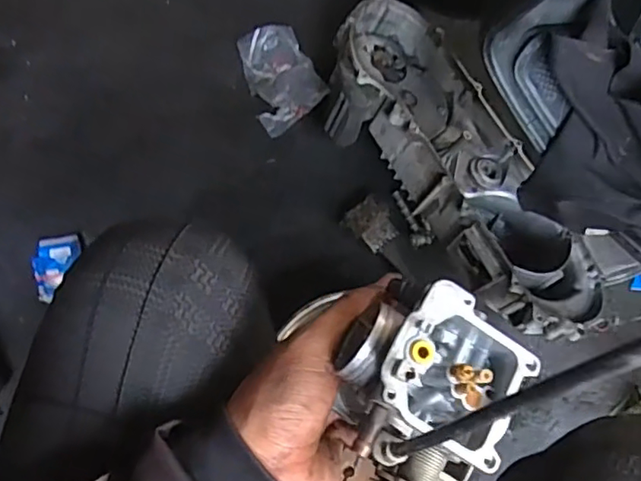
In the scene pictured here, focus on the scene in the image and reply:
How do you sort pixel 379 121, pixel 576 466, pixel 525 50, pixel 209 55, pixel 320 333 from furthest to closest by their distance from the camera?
pixel 209 55 → pixel 379 121 → pixel 525 50 → pixel 576 466 → pixel 320 333

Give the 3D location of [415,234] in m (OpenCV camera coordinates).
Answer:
(0.125, -0.008, 0.765)

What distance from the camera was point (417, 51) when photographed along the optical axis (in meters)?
0.83

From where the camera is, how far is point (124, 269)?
31.2cm

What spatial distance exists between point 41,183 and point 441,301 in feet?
2.13

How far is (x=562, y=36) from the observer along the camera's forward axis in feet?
1.59

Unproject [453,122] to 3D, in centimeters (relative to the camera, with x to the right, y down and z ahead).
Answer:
(17.7, -15.6, 78.5)

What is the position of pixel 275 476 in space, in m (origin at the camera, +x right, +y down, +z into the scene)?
(-0.022, 0.115, 0.275)

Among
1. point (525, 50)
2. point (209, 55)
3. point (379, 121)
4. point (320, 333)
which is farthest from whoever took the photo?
point (209, 55)

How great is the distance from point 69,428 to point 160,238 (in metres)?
0.11

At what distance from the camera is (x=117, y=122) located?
78.8 centimetres

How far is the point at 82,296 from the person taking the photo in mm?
313

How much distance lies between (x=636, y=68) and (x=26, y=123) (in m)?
0.71

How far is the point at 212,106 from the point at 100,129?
0.15m

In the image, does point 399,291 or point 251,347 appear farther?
point 251,347

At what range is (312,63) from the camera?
82.3 centimetres

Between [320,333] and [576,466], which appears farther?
[576,466]

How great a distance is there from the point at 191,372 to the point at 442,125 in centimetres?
57.7

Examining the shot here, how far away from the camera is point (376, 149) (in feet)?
2.52

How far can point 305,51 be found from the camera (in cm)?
83.3

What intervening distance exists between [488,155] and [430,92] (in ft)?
0.41

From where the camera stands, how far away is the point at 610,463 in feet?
1.05

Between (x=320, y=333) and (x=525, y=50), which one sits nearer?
(x=320, y=333)
